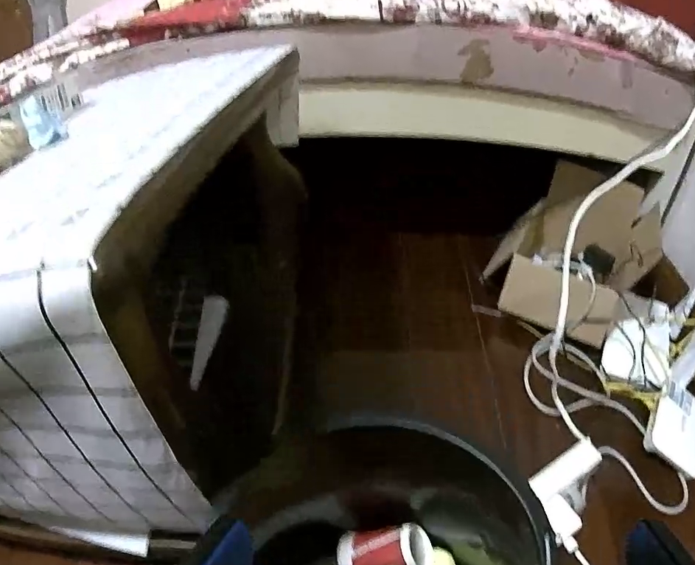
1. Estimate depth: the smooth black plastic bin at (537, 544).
24.2 cm.
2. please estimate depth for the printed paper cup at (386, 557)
37.6 cm.
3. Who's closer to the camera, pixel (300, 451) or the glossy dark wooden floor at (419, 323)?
Pixel (300, 451).
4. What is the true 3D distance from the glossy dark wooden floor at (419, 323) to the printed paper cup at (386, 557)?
43.3 cm.
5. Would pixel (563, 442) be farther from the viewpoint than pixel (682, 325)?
No.
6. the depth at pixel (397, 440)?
33.9 cm.
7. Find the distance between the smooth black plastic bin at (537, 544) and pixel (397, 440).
13.7 cm.
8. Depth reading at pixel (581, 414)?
58.6 cm.
